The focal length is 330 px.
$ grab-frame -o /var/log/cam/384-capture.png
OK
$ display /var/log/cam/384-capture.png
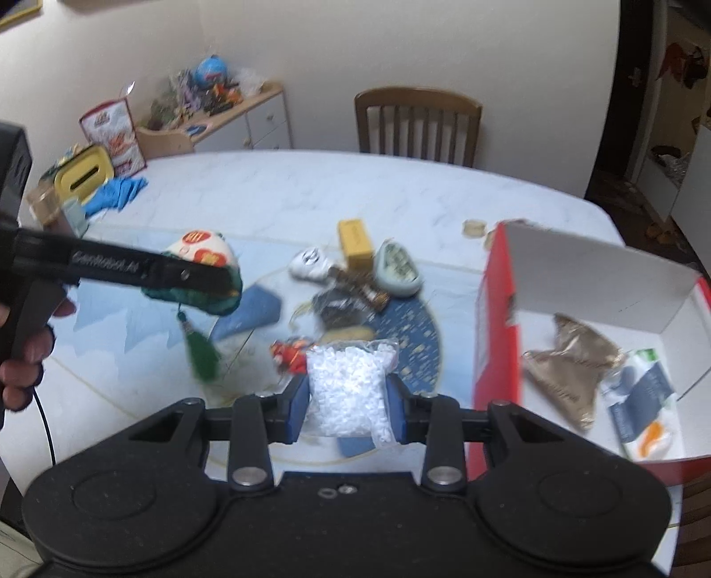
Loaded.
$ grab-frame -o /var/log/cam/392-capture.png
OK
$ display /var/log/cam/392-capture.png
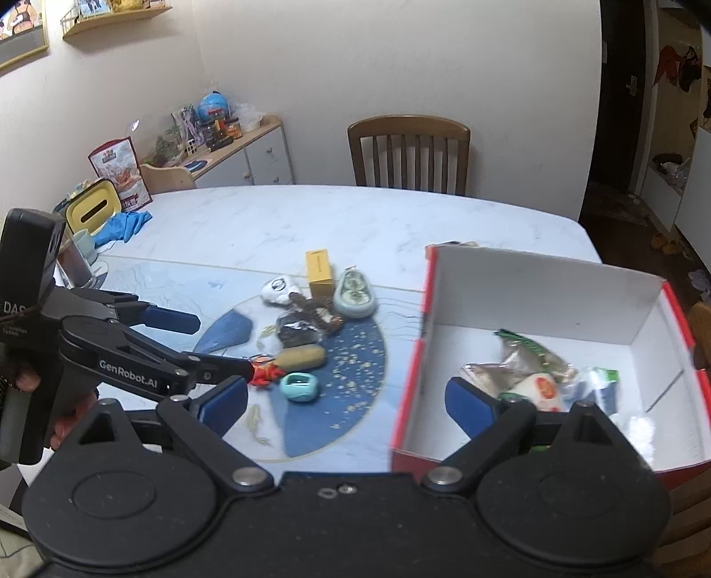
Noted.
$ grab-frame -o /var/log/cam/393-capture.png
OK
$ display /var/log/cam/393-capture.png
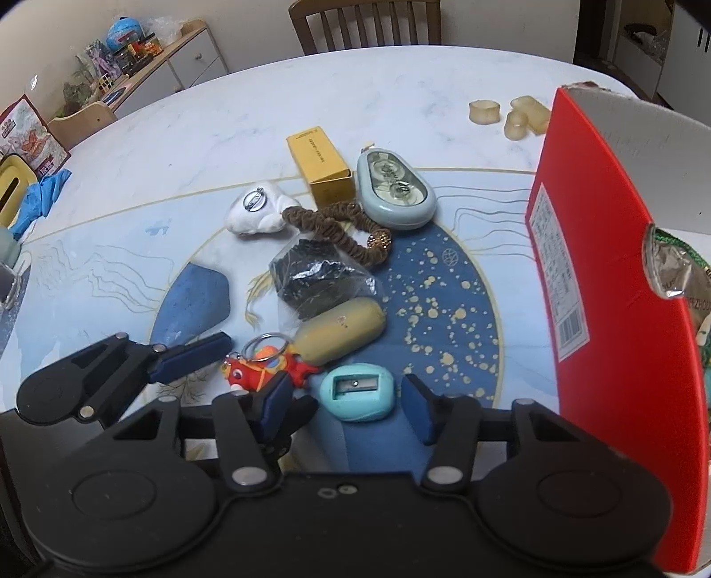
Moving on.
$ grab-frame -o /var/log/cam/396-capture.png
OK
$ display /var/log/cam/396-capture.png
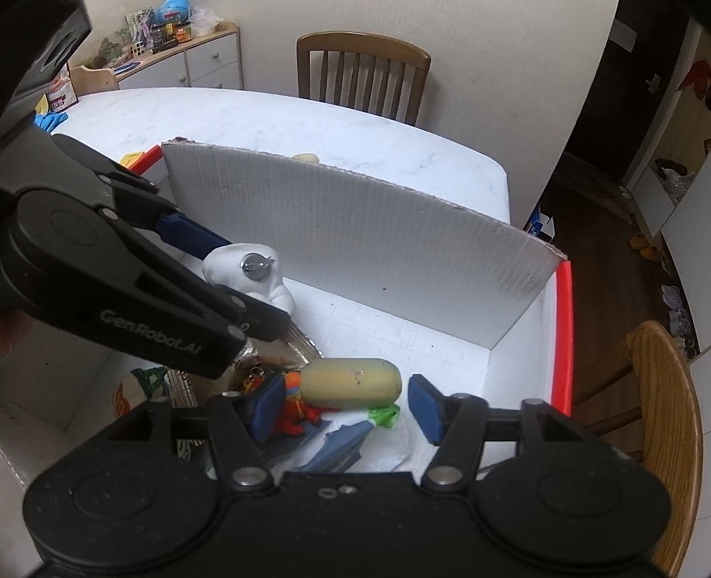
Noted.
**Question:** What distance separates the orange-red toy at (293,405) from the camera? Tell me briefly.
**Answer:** It's about 0.164 m away.

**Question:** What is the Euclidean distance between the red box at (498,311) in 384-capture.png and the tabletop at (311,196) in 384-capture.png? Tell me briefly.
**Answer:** It's about 0.390 m.

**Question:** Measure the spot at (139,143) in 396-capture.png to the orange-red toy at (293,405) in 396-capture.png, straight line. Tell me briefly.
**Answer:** Somewhere around 0.489 m.

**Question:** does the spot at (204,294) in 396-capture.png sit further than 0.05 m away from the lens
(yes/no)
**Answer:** Yes.

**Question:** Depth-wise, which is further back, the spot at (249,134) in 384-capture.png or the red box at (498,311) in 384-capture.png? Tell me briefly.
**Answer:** That's the spot at (249,134) in 384-capture.png.

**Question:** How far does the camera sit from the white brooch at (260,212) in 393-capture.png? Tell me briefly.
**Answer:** Estimated at 0.231 m.

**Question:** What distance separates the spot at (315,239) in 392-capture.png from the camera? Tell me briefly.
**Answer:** Its depth is about 0.556 m.

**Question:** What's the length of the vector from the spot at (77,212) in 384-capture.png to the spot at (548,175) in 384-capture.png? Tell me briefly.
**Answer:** Somewhere around 1.558 m.

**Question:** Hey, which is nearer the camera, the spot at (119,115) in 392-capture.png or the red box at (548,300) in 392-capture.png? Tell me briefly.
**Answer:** I'd say the red box at (548,300) in 392-capture.png.

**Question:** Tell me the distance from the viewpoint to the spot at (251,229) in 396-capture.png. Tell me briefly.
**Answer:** Approximately 0.235 m.

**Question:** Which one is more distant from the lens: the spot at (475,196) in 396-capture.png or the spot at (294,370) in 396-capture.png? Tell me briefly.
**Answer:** The spot at (475,196) in 396-capture.png lies farther out.

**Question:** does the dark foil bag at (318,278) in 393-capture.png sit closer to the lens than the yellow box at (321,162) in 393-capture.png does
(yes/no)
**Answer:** Yes.

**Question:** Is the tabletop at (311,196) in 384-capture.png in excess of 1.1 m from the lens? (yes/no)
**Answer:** No.

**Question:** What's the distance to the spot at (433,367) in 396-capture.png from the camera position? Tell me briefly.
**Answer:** Close to 0.230 m.

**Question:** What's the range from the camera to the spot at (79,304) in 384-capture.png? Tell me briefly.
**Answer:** It's 0.403 m away.

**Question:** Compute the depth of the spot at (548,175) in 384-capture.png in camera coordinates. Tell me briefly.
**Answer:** Somewhere near 1.103 m.

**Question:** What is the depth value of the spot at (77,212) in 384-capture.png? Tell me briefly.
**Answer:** About 0.526 m.

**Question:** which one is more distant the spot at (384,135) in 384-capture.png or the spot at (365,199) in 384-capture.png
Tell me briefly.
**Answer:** I'd go with the spot at (384,135) in 384-capture.png.

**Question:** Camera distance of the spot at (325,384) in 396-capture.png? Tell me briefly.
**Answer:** The depth is 0.160 m.

